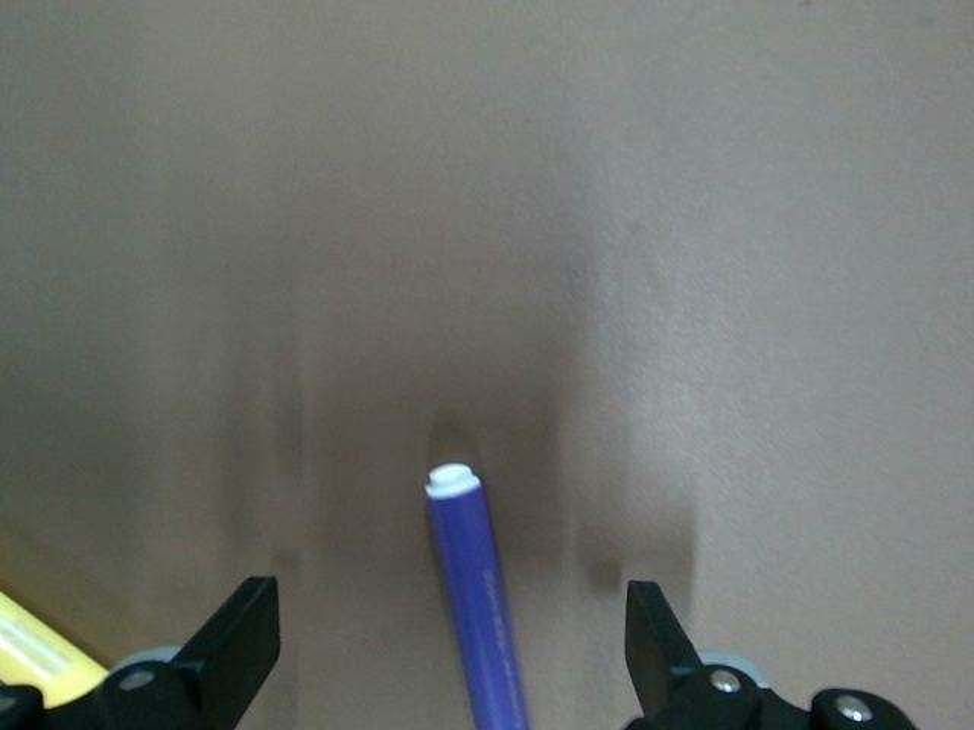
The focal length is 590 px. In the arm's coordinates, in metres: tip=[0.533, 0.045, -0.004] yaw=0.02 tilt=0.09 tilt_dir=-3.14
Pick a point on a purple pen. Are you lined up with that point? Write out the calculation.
Purple pen: at (454, 493)
Where the gripper would land: (454, 594)
Offset right in the image ≈ 0.001 m
Offset up in the image ≈ 0.030 m
Image right, in the arm's axes = (cos(yaw), sin(yaw)) = (cos(0.02), sin(0.02)) = (1.000, 0.020)
Image up, in the arm's axes = (-sin(yaw), cos(yaw)) = (-0.020, 1.000)
Move = offset right × image right + offset up × image up = 0.001 × (1.000, 0.020) + 0.030 × (-0.020, 1.000) = (0.000, 0.030) m
Target = tip + move = (0.533, 0.045) + (0.000, 0.030) = (0.533, 0.075) m
Distance to move = √(0.000² + 0.030²) = 0.030 m
Lined up (within 0.02 m)? 0.030 ≥ 0.02, so no
